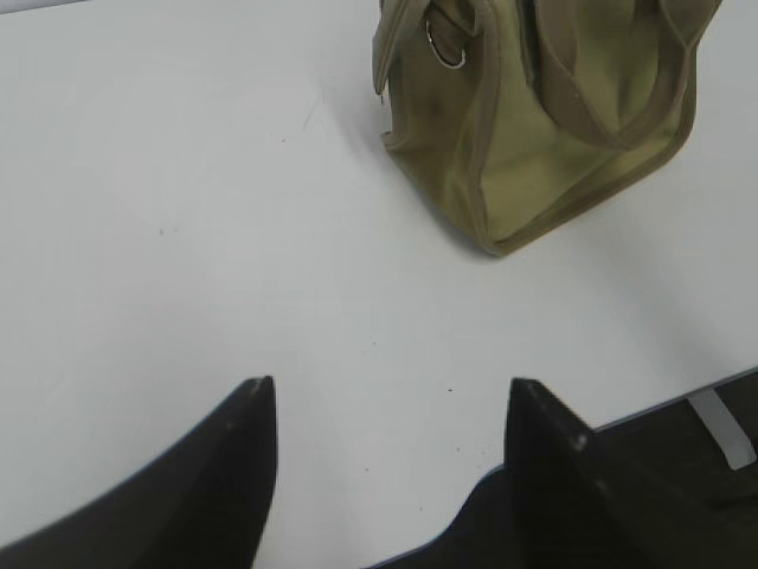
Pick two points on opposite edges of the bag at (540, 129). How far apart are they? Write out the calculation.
Actual size ≈ 24.4 cm
Edges: (383, 129), (692, 129)
Apparent size = 692 - 383 = 309 px
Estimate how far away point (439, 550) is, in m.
0.31
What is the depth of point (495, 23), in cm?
30.6
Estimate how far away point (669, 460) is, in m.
0.36
